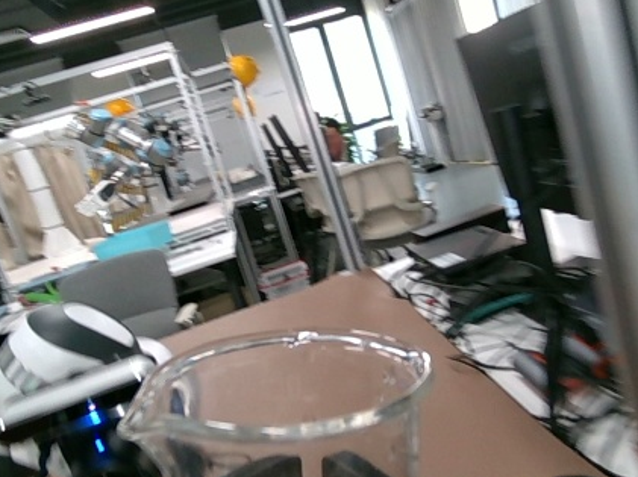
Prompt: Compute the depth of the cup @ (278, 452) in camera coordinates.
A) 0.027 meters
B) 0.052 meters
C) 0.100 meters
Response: C)

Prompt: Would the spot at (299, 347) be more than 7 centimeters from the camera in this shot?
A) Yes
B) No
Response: A)

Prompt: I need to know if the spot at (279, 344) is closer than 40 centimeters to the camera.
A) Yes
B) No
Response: A)

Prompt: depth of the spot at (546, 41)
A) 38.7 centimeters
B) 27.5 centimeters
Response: B)

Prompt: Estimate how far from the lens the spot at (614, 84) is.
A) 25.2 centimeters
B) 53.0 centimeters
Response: A)

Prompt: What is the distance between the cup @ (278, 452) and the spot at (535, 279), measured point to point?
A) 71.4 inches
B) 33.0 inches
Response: B)

